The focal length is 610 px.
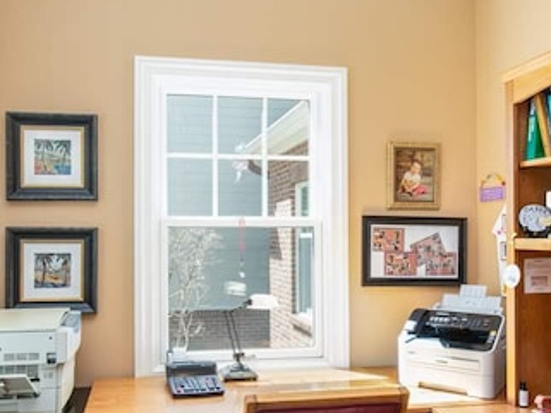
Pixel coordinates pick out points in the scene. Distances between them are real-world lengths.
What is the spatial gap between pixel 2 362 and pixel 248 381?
3.47ft

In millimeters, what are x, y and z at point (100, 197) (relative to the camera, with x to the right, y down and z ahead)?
(-797, -37, 2798)

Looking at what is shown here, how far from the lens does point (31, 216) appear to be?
2731mm

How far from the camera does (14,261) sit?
8.78 ft

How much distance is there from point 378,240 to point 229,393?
109cm

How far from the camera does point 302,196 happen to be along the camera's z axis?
10.2 feet

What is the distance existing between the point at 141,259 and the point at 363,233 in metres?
1.09

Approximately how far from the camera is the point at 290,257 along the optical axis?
3.08 metres

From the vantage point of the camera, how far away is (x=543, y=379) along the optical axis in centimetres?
235

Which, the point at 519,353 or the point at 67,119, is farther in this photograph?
the point at 67,119

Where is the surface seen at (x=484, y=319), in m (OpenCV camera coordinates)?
(0.87, 0.47, 2.54)

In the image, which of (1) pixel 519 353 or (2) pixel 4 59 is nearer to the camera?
(1) pixel 519 353

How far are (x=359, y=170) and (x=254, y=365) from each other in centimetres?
109

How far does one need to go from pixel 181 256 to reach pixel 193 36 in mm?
1038

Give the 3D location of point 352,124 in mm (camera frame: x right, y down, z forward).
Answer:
(383, -406, 3083)

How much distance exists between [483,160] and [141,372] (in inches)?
78.0

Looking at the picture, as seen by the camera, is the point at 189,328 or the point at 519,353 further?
the point at 189,328

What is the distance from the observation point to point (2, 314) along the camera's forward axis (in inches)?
93.9

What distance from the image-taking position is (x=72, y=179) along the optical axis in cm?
277

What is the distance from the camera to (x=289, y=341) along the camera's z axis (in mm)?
3058

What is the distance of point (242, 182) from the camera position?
10.0ft
